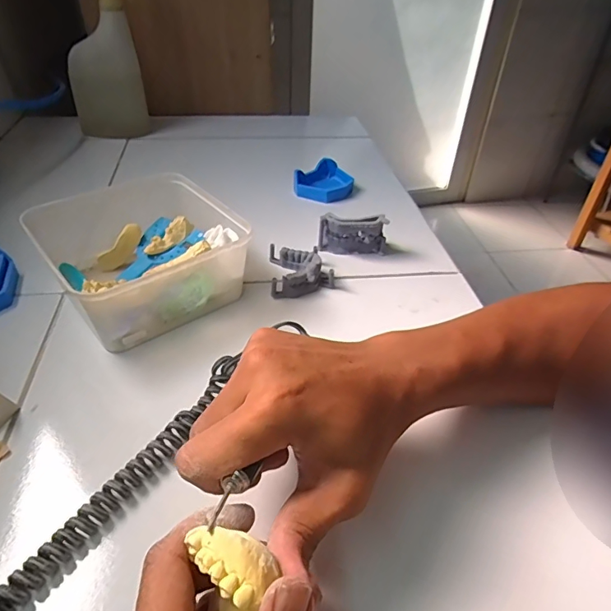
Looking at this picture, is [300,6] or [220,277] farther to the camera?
[300,6]

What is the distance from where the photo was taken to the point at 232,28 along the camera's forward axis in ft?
2.453

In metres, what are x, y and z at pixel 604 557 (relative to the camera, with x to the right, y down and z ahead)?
(0.180, 0.151, 0.280)

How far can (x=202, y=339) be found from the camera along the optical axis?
1.365 feet

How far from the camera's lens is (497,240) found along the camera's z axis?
6.548 ft

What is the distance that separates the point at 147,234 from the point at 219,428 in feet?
1.036

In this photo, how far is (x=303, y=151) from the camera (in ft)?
2.636

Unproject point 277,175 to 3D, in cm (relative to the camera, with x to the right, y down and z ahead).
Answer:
(-4.9, -22.7, 82.6)

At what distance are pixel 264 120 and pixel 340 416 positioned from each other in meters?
0.717

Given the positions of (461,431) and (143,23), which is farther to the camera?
(143,23)

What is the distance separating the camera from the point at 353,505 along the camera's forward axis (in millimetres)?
232

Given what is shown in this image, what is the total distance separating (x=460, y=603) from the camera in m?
0.260

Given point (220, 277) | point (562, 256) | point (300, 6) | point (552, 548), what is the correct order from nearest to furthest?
point (552, 548) → point (220, 277) → point (300, 6) → point (562, 256)

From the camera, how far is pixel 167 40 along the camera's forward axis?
74.6cm

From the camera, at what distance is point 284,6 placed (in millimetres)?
1359

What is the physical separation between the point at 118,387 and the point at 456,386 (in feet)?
0.819

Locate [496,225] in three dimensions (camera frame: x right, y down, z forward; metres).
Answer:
(0.807, -0.337, 1.996)

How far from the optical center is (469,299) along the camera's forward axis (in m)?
0.471

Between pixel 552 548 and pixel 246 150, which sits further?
pixel 246 150

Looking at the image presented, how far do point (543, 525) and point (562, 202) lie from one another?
2236 mm

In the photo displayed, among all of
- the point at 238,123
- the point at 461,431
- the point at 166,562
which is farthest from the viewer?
the point at 238,123

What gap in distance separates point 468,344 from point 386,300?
163 mm

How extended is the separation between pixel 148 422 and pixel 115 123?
0.573 metres
